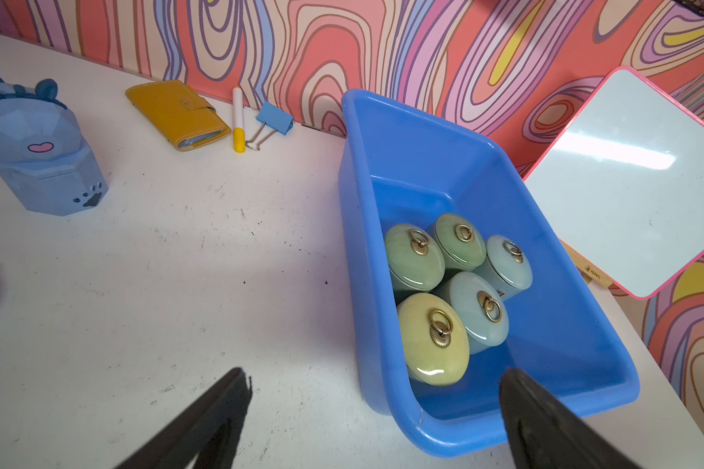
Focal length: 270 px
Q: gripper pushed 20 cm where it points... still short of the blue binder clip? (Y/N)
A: Y.
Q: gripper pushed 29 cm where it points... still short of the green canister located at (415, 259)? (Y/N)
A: N.
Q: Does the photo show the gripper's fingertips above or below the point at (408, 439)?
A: Above.
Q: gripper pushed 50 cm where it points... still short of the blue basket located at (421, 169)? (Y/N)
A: N.
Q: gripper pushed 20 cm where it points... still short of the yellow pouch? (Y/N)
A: Y.
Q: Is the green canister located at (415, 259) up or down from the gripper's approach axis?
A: Down.
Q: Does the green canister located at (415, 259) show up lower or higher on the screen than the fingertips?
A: Higher.
